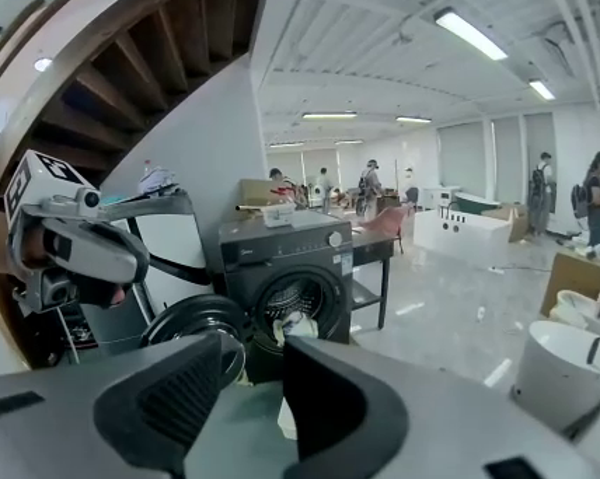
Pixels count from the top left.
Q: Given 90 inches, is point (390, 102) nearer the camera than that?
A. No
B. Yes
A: A
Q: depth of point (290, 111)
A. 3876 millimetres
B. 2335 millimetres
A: A
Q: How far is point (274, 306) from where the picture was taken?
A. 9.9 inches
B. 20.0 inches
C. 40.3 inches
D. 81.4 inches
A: C
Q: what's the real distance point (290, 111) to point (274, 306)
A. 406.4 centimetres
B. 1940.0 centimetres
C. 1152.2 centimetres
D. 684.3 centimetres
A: A
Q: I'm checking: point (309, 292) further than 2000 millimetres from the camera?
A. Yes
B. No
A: B
